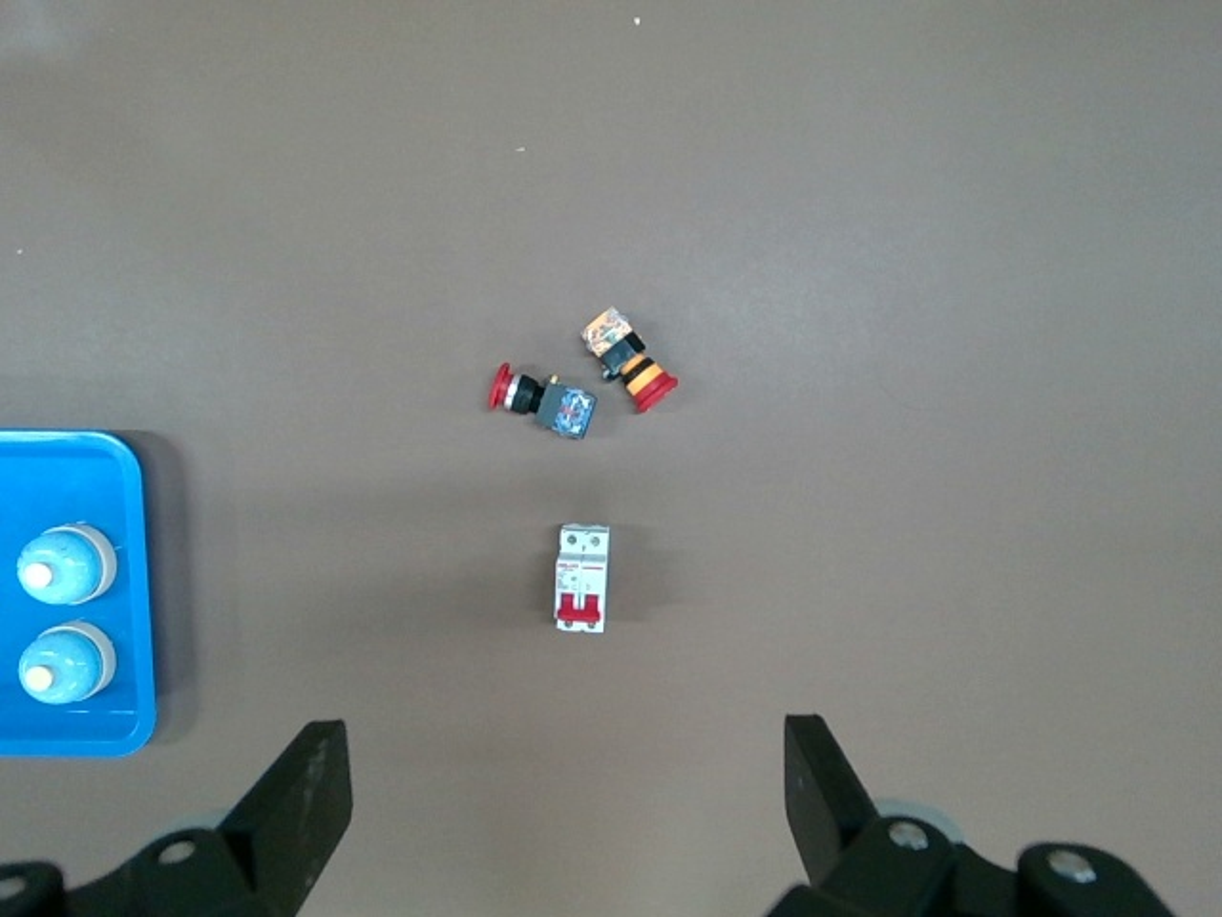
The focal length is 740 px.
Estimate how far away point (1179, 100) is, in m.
0.543
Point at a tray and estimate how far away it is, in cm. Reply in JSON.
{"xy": [62, 476], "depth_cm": 59.2}
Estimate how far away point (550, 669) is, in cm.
60.3
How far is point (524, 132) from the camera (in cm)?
55.8
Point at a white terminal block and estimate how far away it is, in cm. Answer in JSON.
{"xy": [583, 543], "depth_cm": 54.8}
